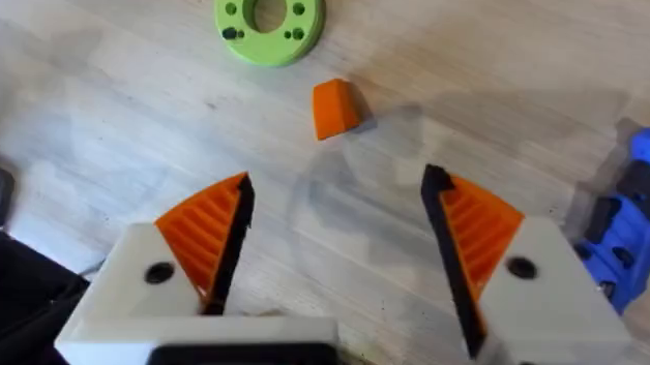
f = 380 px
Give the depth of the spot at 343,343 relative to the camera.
The distance from the camera to the spot at 343,343 is 36.3 centimetres.
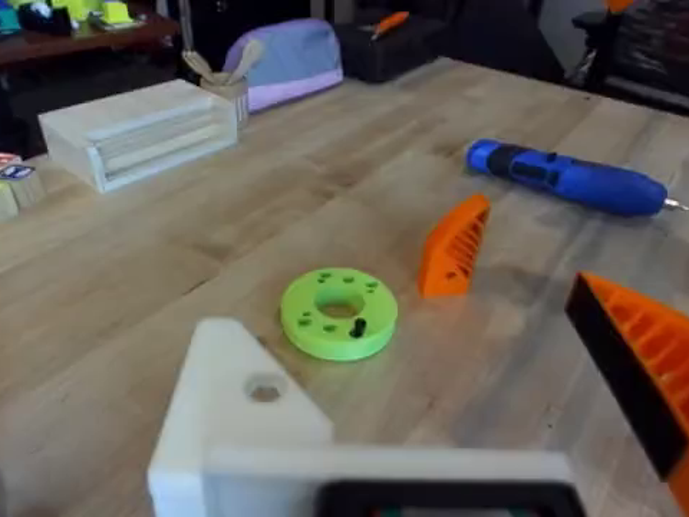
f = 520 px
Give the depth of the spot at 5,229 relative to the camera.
The distance from the camera to the spot at 5,229 is 48.2 centimetres.
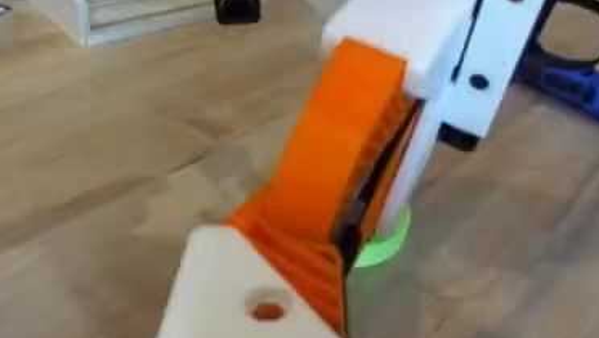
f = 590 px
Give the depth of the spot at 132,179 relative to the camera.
The distance from the camera to the spot at 132,179 is 41.5 centimetres.
